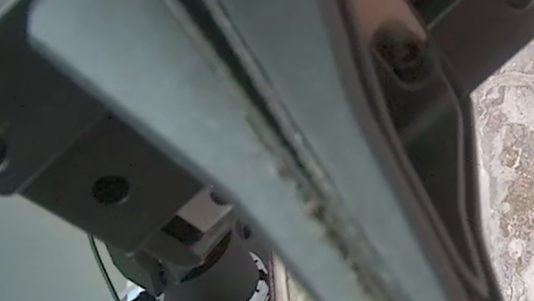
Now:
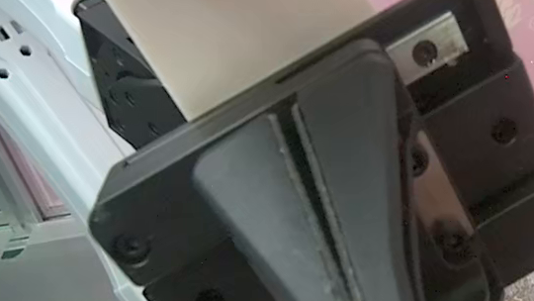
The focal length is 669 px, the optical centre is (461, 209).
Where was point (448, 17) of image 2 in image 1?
moved
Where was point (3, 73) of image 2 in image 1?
out of view
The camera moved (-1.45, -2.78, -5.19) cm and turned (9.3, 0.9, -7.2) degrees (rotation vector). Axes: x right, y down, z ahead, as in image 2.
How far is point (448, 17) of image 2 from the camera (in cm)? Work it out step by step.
In image 1: it moved, so can't triangulate
Depth ≈ 15.6 cm
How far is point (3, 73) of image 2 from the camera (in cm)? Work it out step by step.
In image 1: out of view, so can't triangulate
Depth ≈ 39.3 cm
